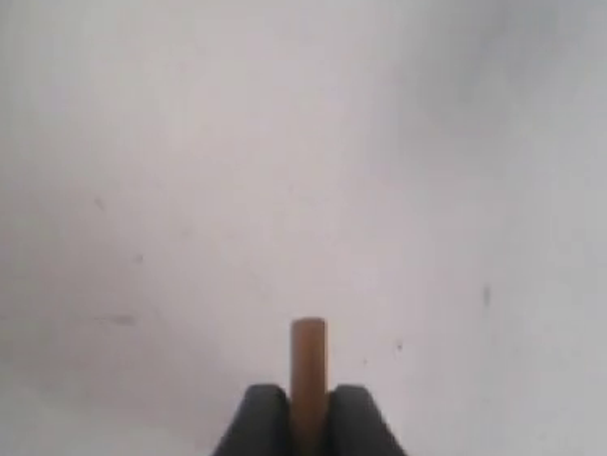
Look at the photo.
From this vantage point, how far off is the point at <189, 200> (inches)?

Around 5.8 inches.

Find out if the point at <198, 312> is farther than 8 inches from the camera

No.

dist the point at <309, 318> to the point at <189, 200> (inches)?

Around 1.2 inches.

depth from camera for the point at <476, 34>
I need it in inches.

Around 6.0 inches.

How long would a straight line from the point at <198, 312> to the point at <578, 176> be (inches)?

Around 3.1 inches.

